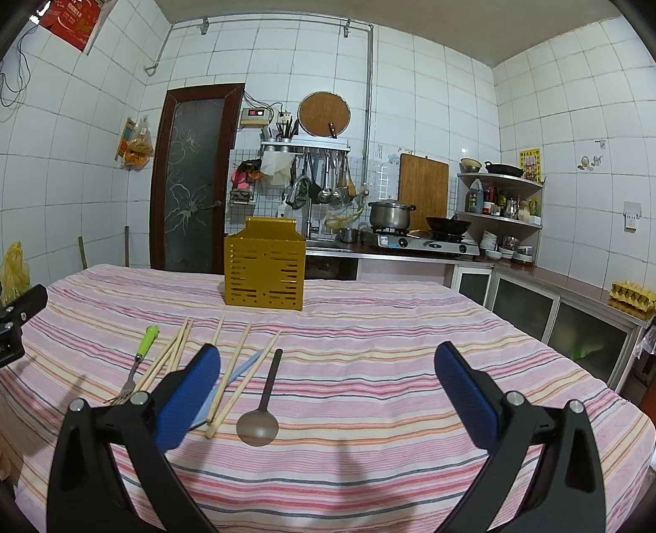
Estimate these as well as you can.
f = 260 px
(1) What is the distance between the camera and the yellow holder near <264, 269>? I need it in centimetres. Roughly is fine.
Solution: 47
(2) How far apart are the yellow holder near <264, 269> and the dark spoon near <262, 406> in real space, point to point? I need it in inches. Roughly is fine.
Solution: 11
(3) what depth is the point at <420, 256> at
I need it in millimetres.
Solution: 1330
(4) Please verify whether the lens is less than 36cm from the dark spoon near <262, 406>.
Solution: yes
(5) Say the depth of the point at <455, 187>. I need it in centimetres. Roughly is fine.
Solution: 188
